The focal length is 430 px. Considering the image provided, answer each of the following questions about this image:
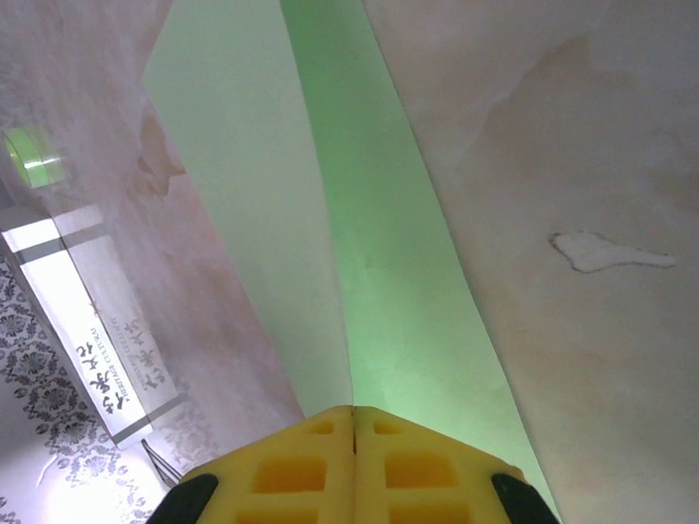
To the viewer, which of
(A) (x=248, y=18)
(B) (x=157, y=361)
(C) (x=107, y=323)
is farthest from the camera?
(C) (x=107, y=323)

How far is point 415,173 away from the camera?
3.30 inches

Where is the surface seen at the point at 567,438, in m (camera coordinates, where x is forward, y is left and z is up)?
(0.085, -0.044, -0.034)

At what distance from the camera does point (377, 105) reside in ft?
0.275

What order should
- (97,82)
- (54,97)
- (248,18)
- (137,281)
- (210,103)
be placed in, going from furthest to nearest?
(137,281) > (54,97) > (97,82) > (210,103) > (248,18)

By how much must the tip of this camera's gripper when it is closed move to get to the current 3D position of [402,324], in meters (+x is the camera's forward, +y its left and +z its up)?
(0.014, -0.012, 0.021)

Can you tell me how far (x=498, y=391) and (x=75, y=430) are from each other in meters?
0.710

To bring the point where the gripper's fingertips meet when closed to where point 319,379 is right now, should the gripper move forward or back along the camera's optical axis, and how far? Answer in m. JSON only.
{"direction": "forward", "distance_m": 0.057}

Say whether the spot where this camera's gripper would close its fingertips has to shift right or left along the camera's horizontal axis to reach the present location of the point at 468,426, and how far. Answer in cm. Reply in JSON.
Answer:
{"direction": "right", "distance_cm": 2.8}

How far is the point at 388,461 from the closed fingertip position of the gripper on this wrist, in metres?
0.024

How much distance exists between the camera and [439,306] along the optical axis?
0.312ft

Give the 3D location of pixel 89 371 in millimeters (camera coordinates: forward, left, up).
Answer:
(444, 272, -110)

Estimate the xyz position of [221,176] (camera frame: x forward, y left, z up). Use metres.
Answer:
(0.140, 0.042, 0.030)

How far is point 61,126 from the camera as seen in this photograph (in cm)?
24.9

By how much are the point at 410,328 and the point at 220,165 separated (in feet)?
0.262

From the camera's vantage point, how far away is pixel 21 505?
573 mm

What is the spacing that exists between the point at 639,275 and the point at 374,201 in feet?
0.171

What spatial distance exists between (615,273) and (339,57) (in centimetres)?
6.4

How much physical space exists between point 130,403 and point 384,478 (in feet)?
1.637

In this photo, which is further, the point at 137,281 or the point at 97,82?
the point at 137,281

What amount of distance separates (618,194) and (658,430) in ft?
0.136

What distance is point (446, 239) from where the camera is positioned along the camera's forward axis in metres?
0.086

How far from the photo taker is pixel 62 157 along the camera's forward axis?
0.277 m

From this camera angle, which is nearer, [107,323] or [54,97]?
[54,97]

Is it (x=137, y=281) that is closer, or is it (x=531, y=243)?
(x=531, y=243)

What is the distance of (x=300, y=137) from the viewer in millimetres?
103

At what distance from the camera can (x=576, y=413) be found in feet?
0.267
